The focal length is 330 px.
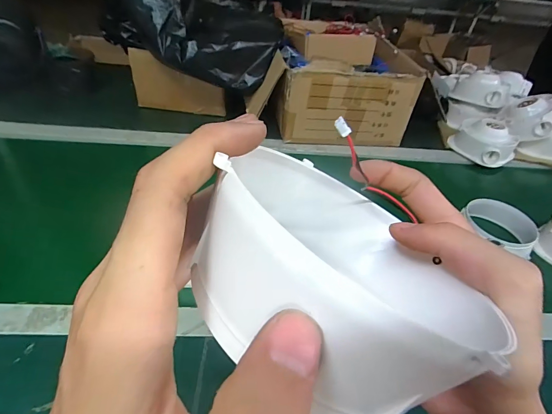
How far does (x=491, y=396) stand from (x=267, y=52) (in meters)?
0.713

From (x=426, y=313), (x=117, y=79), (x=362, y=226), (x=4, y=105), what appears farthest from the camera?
(x=117, y=79)

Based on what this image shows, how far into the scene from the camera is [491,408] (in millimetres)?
145

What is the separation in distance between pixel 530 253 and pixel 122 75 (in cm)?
100.0

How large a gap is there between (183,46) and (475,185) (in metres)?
0.724

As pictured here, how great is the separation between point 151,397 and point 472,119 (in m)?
0.921

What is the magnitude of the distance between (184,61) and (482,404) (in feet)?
2.186

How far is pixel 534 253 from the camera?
0.559 metres

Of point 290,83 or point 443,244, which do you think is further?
point 290,83

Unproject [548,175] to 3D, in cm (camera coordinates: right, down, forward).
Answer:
(69.0, -7.9, 83.1)

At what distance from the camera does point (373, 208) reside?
7.86 inches

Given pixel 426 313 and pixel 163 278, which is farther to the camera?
pixel 426 313

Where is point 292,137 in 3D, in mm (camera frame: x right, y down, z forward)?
(38, -155, 733)

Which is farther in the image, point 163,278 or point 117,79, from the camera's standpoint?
point 117,79

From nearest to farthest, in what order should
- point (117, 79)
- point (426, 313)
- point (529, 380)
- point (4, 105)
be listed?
point (529, 380), point (426, 313), point (4, 105), point (117, 79)

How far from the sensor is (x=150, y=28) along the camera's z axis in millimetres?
623

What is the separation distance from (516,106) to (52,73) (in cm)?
113.6

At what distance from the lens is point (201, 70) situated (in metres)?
0.658

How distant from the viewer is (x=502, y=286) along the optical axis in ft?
0.445

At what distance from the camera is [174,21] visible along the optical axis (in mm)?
635

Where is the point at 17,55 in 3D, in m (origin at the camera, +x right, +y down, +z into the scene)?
(-0.596, -0.351, 0.758)

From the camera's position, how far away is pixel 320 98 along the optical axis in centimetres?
68.4

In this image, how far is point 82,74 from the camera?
840 mm
